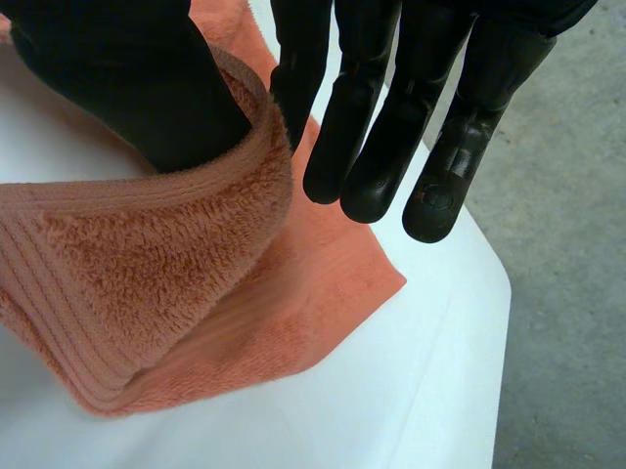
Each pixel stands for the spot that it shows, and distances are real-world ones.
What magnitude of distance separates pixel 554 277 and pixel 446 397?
1.322 ft

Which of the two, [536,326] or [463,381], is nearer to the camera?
[463,381]

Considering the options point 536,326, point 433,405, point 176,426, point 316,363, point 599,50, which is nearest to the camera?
point 176,426

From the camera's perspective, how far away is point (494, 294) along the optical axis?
585 millimetres

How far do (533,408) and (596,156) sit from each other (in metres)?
0.51

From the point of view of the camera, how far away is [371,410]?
0.29m

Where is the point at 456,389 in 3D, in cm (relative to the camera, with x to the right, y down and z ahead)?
(15.1, 16.2, 39.3)

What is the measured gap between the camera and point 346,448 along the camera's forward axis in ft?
0.84

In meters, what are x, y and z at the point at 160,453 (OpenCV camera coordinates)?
(-0.070, 0.105, 0.179)

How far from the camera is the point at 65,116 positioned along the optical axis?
0.688 ft

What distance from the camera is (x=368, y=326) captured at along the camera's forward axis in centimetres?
32.5

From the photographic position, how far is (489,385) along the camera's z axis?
456 mm

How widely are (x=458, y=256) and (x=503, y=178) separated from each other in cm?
18.7

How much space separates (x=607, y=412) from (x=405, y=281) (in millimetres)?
609

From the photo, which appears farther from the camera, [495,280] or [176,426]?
[495,280]

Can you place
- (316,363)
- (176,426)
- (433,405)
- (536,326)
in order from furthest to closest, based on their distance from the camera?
1. (536,326)
2. (433,405)
3. (316,363)
4. (176,426)

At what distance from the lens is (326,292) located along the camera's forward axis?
0.991ft

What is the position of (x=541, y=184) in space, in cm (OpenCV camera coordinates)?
(36.6, -7.5, 60.4)

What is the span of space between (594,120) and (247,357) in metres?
0.59

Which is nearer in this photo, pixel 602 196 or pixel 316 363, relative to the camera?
pixel 316 363

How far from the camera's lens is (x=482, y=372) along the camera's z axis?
17.80 inches

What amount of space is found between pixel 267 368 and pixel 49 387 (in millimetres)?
113

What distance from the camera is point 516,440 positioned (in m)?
0.82
